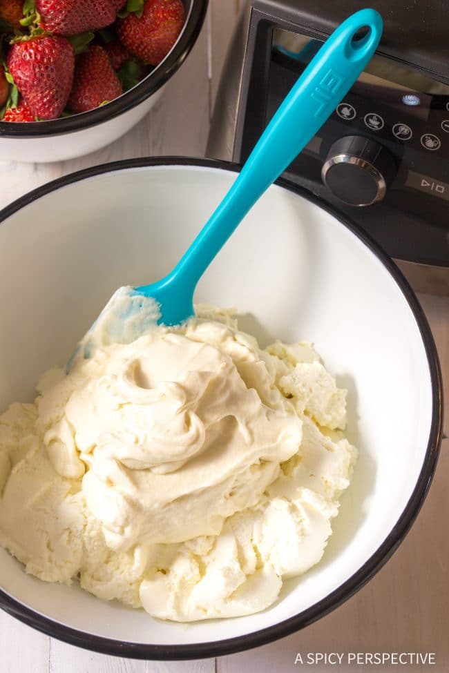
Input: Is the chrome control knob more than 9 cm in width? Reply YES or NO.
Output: NO.
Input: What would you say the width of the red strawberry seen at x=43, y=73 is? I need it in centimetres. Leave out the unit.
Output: 3.9
